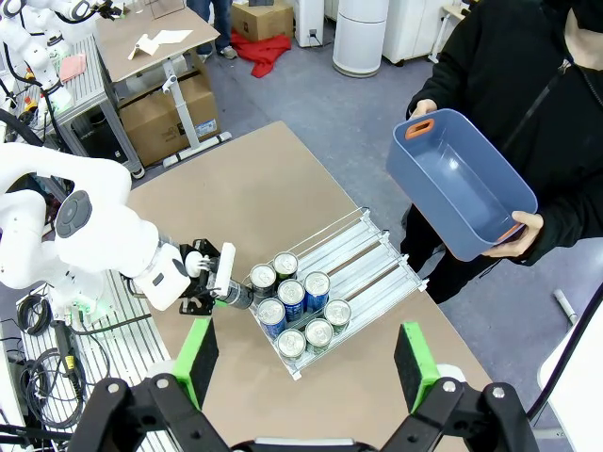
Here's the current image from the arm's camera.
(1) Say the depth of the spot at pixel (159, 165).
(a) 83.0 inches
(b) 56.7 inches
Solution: (a) 83.0 inches
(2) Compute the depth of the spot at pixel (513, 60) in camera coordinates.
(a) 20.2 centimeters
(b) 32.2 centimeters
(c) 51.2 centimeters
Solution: (c) 51.2 centimeters
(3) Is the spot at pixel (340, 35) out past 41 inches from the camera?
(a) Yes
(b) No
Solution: (a) Yes
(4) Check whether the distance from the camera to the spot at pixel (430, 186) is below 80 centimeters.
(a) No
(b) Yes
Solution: (b) Yes
